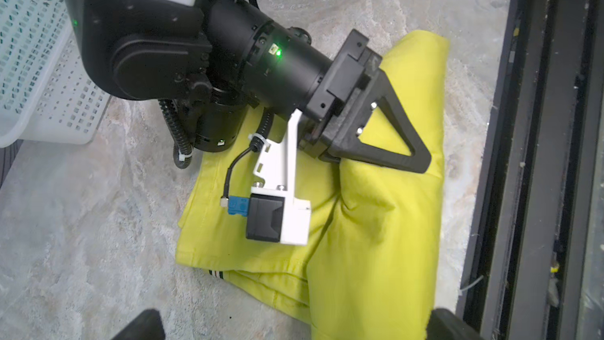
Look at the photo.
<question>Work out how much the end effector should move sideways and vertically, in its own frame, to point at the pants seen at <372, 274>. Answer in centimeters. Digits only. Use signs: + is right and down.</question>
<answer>[5.4, 6.1]</answer>
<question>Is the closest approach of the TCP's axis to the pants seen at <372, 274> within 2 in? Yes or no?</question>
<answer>No</answer>
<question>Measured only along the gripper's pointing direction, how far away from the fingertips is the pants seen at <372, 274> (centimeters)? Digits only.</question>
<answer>7.3</answer>
